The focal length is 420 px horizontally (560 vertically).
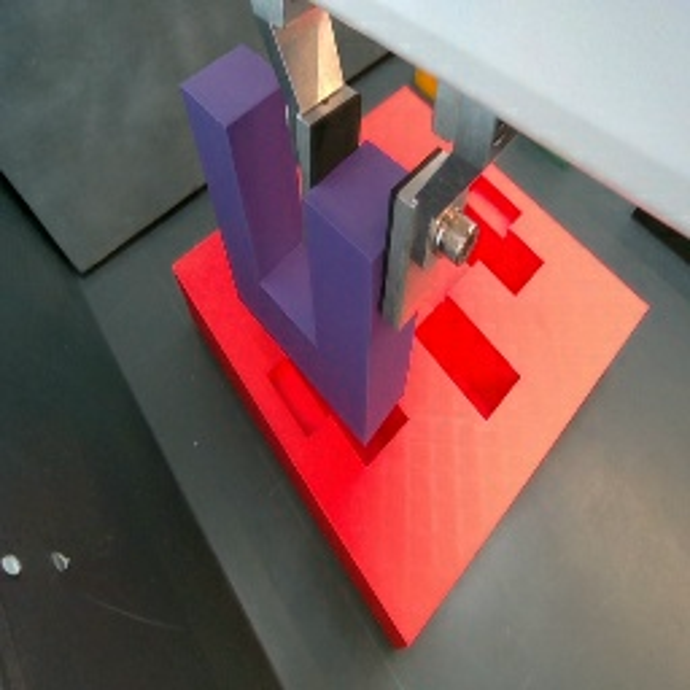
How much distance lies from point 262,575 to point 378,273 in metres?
0.19

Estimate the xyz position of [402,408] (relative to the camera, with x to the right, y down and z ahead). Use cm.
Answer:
(3.9, 2.7, 25.0)

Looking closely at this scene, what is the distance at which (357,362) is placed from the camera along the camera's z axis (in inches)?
6.53

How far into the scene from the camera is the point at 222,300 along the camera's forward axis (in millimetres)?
278

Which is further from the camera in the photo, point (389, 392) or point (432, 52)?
point (389, 392)

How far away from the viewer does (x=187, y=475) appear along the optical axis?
28.8 centimetres

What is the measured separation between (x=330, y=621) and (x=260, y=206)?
185 millimetres

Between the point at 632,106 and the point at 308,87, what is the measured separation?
93 millimetres

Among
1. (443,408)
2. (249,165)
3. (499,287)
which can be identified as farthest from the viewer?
(499,287)

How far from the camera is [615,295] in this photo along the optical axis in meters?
0.28

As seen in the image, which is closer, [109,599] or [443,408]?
[109,599]

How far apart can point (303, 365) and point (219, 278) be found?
10.0 cm

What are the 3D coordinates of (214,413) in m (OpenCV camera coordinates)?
(-0.089, 0.036, 0.305)

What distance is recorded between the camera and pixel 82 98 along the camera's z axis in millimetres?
332

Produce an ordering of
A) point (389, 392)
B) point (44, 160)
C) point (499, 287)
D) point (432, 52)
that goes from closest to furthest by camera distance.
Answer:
point (432, 52) < point (389, 392) < point (499, 287) < point (44, 160)

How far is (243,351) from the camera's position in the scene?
26.3cm

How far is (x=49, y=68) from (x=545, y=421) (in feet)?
1.31

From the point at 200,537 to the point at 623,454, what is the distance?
0.29 metres

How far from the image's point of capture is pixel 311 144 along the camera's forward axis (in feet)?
0.43

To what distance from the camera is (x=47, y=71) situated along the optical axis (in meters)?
0.32

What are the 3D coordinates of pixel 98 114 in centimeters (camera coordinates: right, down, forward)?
(-19.4, -14.2, 33.9)

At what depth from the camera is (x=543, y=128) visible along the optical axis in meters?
0.07

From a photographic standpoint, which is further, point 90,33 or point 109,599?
point 90,33
